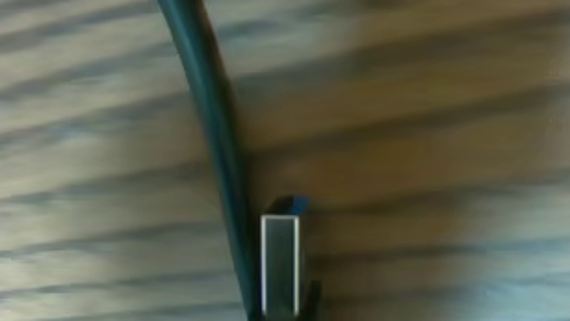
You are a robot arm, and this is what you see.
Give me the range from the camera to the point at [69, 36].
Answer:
3.2 in
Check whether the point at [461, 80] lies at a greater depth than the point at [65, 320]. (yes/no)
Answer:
no
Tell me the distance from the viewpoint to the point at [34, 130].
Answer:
3.4 in
